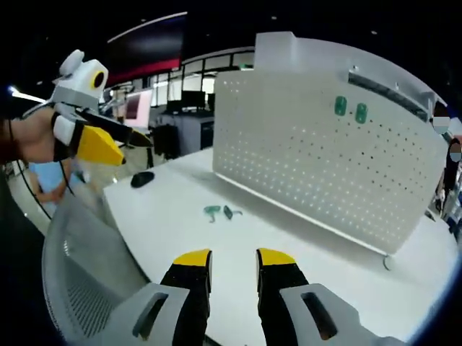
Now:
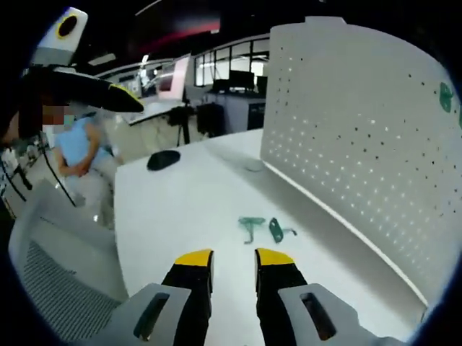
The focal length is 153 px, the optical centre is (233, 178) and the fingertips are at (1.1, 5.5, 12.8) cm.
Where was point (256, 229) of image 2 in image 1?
[216, 214]
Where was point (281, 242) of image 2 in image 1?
[231, 219]
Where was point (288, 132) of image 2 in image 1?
[230, 150]
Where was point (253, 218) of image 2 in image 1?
[213, 206]
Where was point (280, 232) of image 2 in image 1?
[230, 212]
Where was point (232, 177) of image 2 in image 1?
[194, 185]
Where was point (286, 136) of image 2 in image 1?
[229, 152]
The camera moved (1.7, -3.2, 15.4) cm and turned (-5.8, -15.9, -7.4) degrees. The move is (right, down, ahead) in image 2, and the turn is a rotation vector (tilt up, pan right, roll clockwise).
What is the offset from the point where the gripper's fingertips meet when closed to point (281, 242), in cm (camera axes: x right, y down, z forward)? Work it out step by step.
Match in image 1: (231, 219)
Lens distortion: too large to triangulate
Depth by eye ≈ 22.3 cm
Right of the camera ≈ 7.6 cm
Down from the camera ≈ 10.3 cm
From the fingertips = (right, down, depth) - fingertips = (7.6, 10.3, 22.3) - (1.1, 5.5, 12.8) = (6.5, 4.8, 9.5) cm
Would closing now pinch that exact spot? no
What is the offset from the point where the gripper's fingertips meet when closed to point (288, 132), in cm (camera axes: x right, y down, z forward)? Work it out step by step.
Match in image 1: (230, 150)
Lens distortion: small
With the camera's turn undone = (230, 150) rotated by (5.8, 15.9, 7.4) degrees = (279, 135)
Parallax in x = 279 - 288 = -9 px, too small to triangulate
Depth by eye ≈ 30.9 cm
Right of the camera ≈ 11.9 cm
Down from the camera ≈ -10.0 cm
From the fingertips = (right, down, depth) - fingertips = (11.9, -10.0, 30.9) - (1.1, 5.5, 12.8) = (10.8, -15.5, 18.1) cm
Would closing now pinch that exact spot? no
